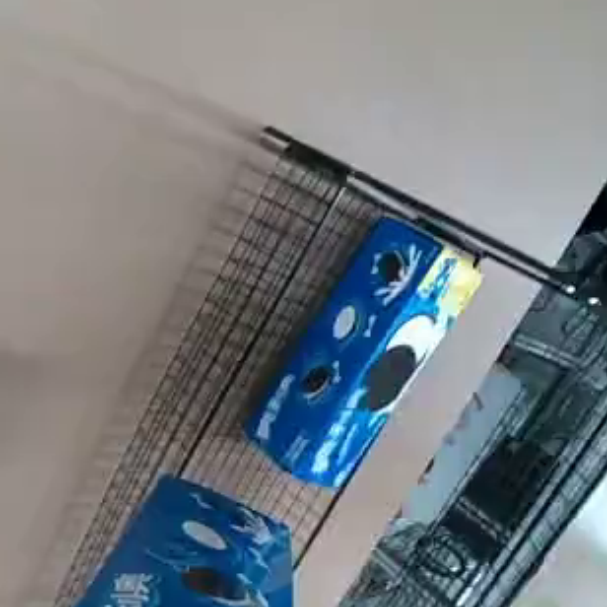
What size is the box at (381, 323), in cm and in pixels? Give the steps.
True size ≈ 17.2 cm
Opposite edges: (284, 469), (436, 241)
Apparent size = √((436 - 284)² + (469 - 241)²) = 274 px
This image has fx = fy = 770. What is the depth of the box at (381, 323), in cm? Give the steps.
Depth = focal length · true size / apparent size = 770 · 17.2 / 274 = 48.3 cm
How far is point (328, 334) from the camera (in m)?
0.498
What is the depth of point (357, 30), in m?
0.408
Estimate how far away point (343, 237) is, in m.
0.490
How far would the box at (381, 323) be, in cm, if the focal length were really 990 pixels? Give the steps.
Depth = focal length · true size / apparent size = 990 · 17.2 / 274 = 62.1 cm
